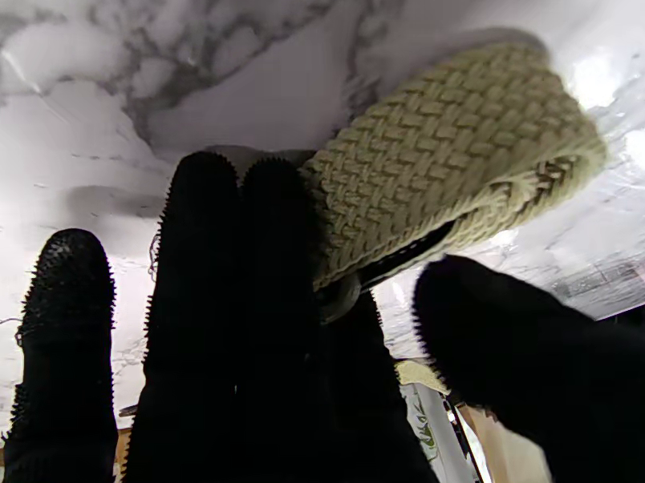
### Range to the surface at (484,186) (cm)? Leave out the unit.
9.4

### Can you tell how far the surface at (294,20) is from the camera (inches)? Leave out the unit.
3.4

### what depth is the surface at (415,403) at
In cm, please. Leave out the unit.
138.1

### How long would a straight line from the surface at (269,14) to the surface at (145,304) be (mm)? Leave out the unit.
146

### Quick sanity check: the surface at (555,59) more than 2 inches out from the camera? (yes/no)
yes

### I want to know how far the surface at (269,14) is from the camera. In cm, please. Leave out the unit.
8.4

